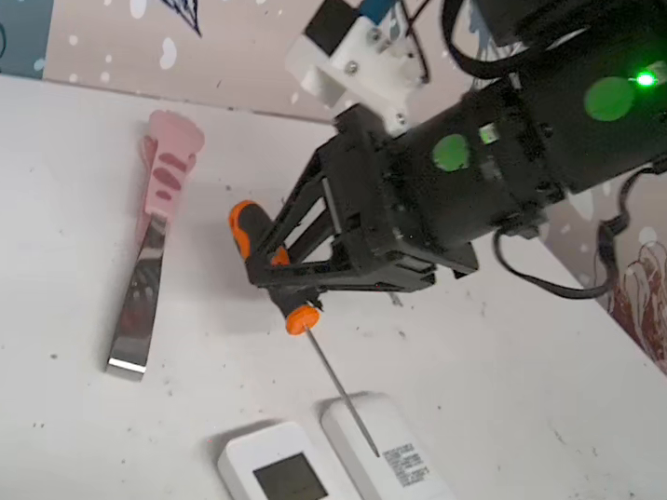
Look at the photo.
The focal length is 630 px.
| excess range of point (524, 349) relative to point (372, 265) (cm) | 27.3 |
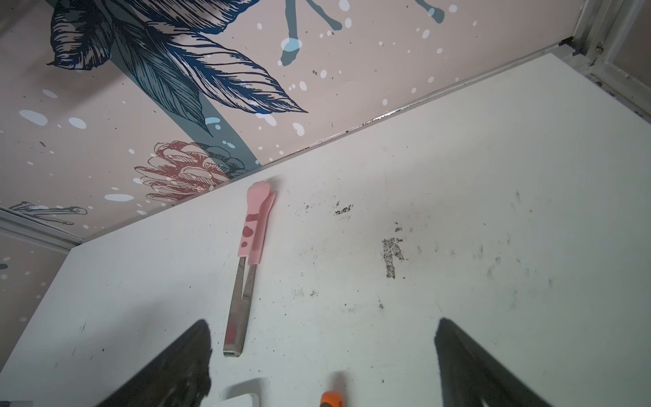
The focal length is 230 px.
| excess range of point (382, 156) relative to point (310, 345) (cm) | 9.3 |
